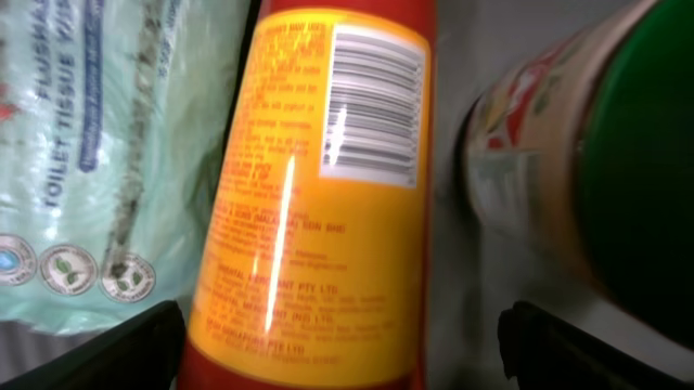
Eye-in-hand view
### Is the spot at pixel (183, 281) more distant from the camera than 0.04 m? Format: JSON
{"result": true}

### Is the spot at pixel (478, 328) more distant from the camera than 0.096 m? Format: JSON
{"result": true}

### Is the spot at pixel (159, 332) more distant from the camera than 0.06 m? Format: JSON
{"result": true}

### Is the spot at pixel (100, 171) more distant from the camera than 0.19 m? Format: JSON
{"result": false}

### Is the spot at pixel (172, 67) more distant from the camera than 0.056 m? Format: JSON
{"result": true}

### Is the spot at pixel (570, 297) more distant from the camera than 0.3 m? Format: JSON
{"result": false}

